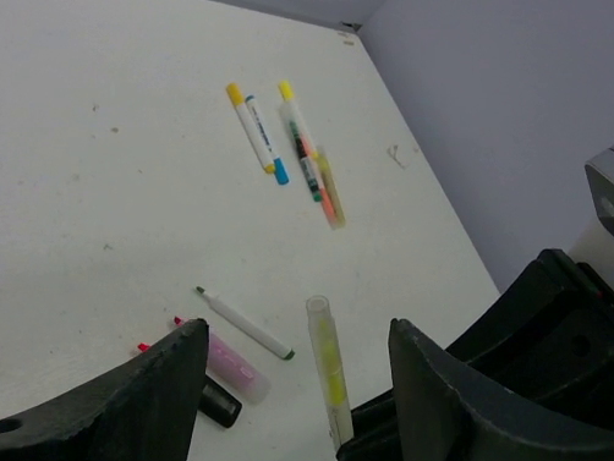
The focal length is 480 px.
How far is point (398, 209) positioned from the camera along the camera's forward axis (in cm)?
69.5

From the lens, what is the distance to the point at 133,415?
0.275ft

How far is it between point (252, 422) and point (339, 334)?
145mm

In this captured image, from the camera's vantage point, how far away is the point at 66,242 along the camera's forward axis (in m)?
0.384

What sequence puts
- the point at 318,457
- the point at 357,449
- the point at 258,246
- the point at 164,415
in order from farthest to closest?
the point at 258,246, the point at 318,457, the point at 357,449, the point at 164,415

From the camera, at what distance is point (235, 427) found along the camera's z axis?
39.3 cm

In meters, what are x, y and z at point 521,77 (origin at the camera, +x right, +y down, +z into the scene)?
(0.344, -0.245, 0.752)

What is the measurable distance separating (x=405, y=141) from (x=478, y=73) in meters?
0.167

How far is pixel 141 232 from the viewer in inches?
16.84

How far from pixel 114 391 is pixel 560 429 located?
7.6cm

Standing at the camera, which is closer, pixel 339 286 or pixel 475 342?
pixel 475 342

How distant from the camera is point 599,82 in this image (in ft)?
2.227

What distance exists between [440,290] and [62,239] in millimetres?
483

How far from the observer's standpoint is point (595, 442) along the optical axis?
0.056 meters

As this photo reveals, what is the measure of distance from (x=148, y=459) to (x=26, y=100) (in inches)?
16.62

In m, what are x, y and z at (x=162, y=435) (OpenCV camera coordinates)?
(-0.030, 0.043, 0.099)

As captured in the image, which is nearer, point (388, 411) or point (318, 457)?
point (388, 411)

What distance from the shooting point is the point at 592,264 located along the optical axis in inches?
7.67

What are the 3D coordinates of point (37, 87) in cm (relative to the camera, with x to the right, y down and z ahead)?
(-23.8, -12.6, 43.5)

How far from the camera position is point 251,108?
0.595 meters

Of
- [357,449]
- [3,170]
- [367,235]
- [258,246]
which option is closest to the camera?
[357,449]

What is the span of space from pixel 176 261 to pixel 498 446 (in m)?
0.402

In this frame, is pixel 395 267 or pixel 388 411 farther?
pixel 395 267
